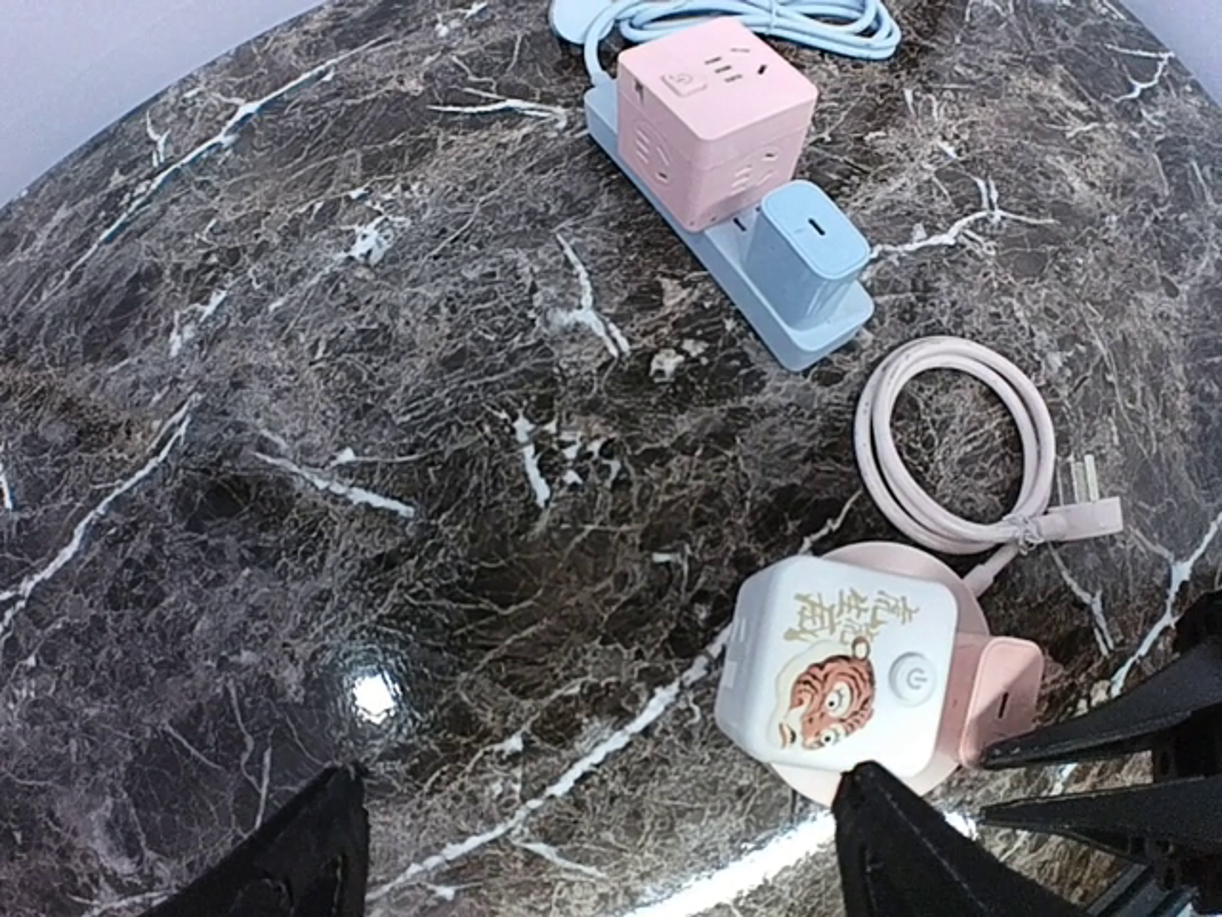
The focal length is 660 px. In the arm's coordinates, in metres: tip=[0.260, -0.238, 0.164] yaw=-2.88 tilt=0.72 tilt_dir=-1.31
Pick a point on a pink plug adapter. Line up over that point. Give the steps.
Pink plug adapter: at (715, 109)
Where the gripper would land: (608, 720)
Gap right in the image ≈ 0.042 m
Gap up in the image ≈ 0.208 m
Image right, in the arm's axes = (cos(yaw), sin(yaw)) = (cos(-2.88), sin(-2.88)) = (-0.966, -0.259)
Image up, in the arm's axes = (-sin(yaw), cos(yaw)) = (0.259, -0.966)
Move = gap right × image right + gap up × image up = 0.042 × (-0.966, -0.259) + 0.208 × (0.259, -0.966) = (0.013, -0.212) m
Target = tip + move = (0.260, -0.238) + (0.013, -0.212) = (0.273, -0.450) m
Length of the move = √(0.013² + (-0.212)²) = 0.212 m
Already lined up (within 0.02 m)? 0.212 ≥ 0.02, so no
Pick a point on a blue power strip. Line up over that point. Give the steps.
Blue power strip: at (787, 258)
Where the gripper would land: (608, 720)
Gap right in the image ≈ 0.067 m
Gap up in the image ≈ 0.159 m
Image right, in the arm's axes = (cos(yaw), sin(yaw)) = (cos(-2.88), sin(-2.88)) = (-0.966, -0.259)
Image up, in the arm's axes = (-sin(yaw), cos(yaw)) = (0.259, -0.966)
Move = gap right × image right + gap up × image up = 0.067 × (-0.966, -0.259) + 0.159 × (0.259, -0.966) = (-0.024, -0.171) m
Target = tip + move = (0.260, -0.238) + (-0.024, -0.171) = (0.236, -0.409) m
Length of the move = √((-0.024)² + (-0.171)²) = 0.173 m
Already lined up (within 0.02 m)? 0.173 ≥ 0.02, so no
